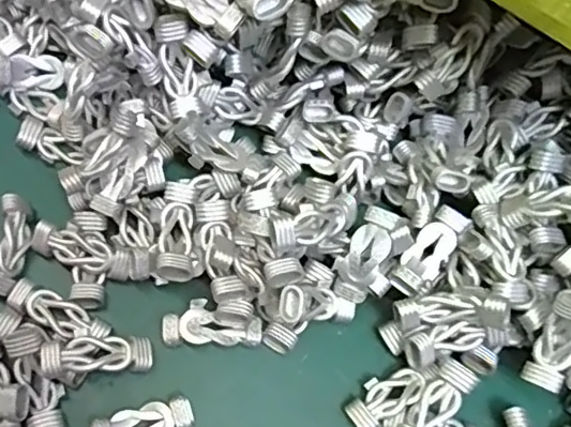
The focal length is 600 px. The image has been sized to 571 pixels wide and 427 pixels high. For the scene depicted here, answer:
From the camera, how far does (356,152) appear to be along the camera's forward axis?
28.1 centimetres

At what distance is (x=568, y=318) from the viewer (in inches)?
10.21

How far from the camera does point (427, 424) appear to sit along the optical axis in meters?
0.257

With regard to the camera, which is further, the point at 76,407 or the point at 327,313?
the point at 327,313

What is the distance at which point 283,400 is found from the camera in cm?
26.3

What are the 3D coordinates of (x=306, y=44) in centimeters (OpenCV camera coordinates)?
(0.8, -7.4, 27.7)

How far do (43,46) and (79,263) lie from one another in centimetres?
11.3

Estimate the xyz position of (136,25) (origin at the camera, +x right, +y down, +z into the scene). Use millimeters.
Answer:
(-64, -80, 256)

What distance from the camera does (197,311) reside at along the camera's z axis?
26.1 centimetres

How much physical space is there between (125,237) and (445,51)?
16.0cm

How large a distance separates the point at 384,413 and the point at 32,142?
0.201m

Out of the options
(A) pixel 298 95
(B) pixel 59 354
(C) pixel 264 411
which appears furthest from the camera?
(A) pixel 298 95

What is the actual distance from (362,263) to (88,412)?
13.5cm

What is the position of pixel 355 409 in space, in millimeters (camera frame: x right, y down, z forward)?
(29, 84, 260)

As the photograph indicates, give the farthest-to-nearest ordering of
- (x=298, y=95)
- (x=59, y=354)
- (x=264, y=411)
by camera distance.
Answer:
(x=298, y=95), (x=264, y=411), (x=59, y=354)

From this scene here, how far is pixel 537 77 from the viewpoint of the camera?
11.63 inches

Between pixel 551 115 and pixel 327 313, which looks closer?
pixel 327 313

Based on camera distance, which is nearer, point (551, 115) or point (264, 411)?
point (264, 411)

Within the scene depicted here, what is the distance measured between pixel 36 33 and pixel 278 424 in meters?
0.218

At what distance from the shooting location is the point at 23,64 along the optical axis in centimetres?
28.2

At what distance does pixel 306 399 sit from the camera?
26.5cm

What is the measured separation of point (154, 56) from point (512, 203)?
0.556 ft

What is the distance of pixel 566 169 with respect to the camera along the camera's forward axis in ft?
0.944
